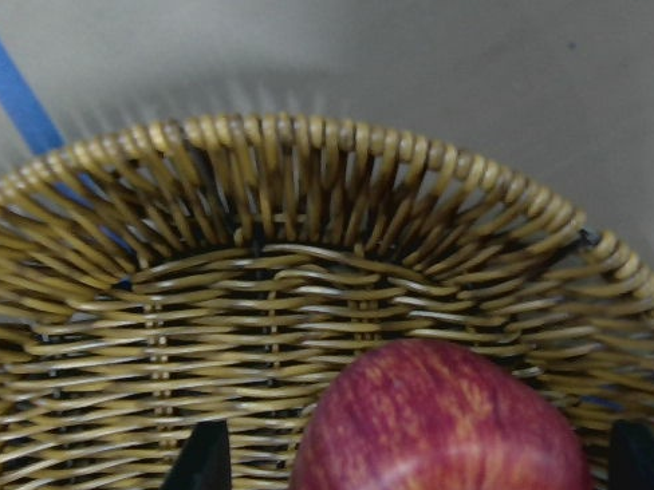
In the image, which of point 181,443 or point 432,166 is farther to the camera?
point 181,443

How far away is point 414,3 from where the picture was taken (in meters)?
0.157

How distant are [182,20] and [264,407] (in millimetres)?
106

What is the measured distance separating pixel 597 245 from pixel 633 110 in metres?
0.051

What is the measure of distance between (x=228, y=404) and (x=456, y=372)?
77mm

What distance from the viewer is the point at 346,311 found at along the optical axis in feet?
0.554

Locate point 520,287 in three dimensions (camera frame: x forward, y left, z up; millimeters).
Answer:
(159, -50, -11)

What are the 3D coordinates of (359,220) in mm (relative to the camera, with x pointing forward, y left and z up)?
(157, -8, 6)

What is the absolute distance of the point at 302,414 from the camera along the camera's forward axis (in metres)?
0.177

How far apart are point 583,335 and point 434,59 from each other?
8.2cm

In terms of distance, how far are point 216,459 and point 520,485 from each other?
0.064m

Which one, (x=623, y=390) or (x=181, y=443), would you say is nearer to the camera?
(x=623, y=390)

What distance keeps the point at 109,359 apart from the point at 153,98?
7.2cm

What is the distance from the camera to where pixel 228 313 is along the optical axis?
0.171m

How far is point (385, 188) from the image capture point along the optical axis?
144 millimetres

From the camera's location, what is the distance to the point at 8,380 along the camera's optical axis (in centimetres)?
17.0

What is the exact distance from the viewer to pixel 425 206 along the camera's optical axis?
0.147m

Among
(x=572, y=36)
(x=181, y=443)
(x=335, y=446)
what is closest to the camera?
(x=335, y=446)

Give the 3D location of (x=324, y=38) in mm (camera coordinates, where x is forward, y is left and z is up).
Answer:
(160, 0, 54)

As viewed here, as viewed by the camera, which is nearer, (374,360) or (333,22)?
(374,360)

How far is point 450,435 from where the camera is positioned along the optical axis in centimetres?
11.5

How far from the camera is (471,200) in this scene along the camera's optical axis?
0.472ft

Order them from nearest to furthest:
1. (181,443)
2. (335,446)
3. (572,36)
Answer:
1. (335,446)
2. (572,36)
3. (181,443)
